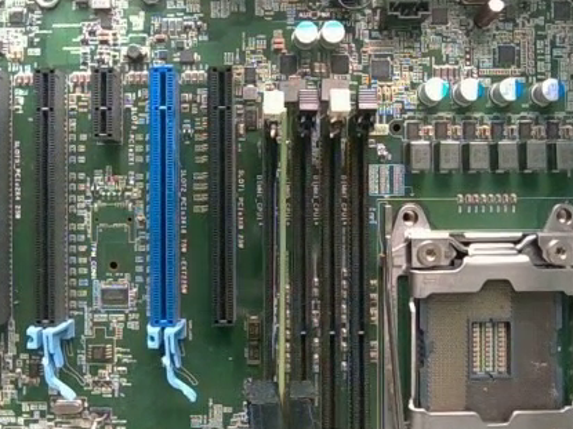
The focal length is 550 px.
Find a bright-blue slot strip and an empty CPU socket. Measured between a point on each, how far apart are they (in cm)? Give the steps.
Bright-blue slot strip: at (166, 200), depth ≈ 19.3 cm
Empty CPU socket: at (490, 337), depth ≈ 19.6 cm
Gap in the image plane ≈ 12.7 cm
Depth gap = 19.6 - 19.3 = 0.3 cm
Distance = sqrt(gap in the image plane^2 + depth gap^2) = sqrt(12.7^2 + 0.3^2) = 12.7 cm
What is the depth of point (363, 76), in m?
0.201
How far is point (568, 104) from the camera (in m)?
0.200
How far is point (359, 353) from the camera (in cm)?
19.7
